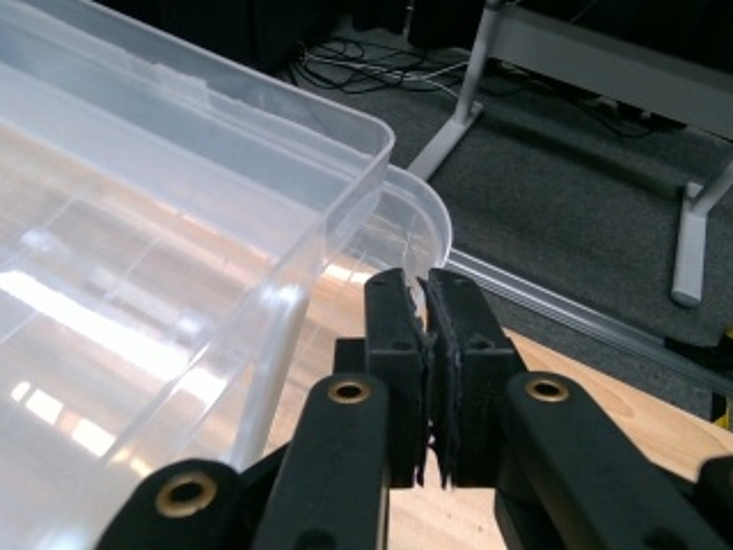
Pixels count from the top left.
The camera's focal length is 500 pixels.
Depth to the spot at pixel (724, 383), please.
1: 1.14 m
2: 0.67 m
1
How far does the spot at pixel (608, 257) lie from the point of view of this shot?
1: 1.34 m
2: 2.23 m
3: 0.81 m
1
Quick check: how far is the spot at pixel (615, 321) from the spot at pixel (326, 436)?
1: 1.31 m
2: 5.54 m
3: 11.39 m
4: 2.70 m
1
